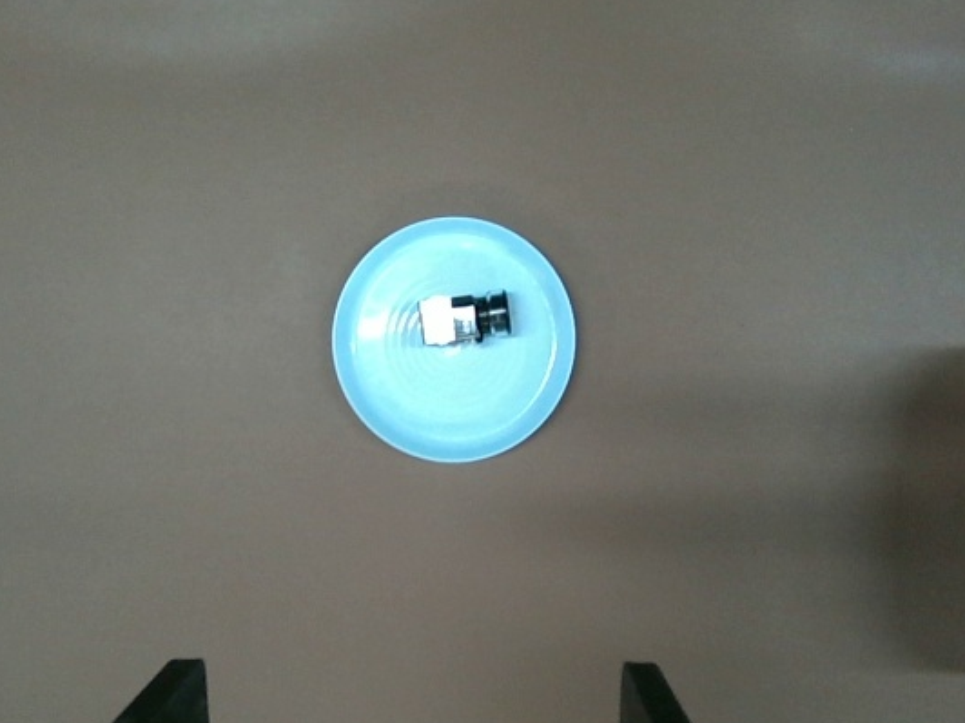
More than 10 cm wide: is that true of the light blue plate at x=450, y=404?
Yes.

